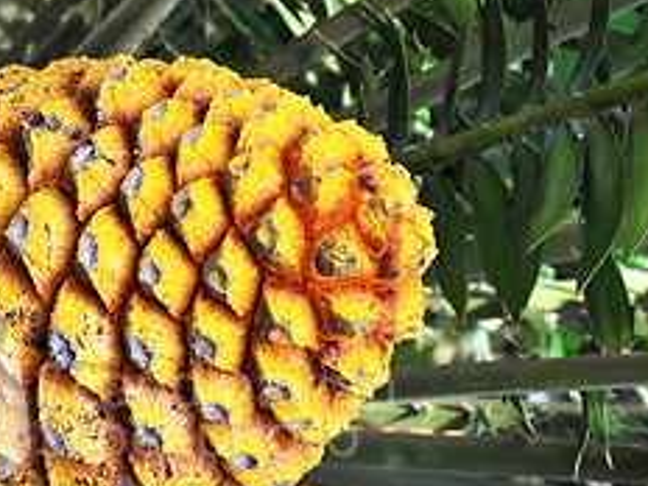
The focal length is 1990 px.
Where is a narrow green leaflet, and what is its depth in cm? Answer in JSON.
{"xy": [599, 199], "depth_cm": 111.5}
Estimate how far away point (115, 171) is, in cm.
103.8
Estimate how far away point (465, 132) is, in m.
1.16
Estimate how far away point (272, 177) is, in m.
1.01
